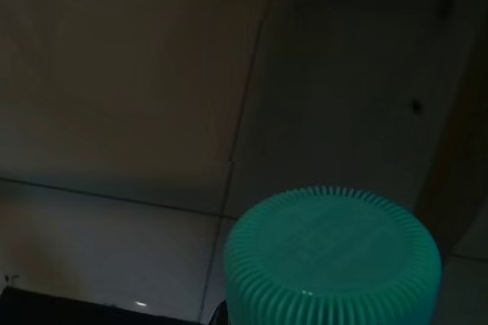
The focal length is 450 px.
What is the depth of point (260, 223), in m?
0.071
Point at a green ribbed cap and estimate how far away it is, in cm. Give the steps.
Position in the image: (333, 266)
Edges: (227, 290), (437, 290)
Size in pixels = 437 - 227 = 210 px
Actual size ≈ 3.0 cm
Depth = focal length × actual size / size in pixels = 450 × 3.0 / 210 = 6.4 cm
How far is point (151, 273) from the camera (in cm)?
54.9
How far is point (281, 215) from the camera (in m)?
0.073
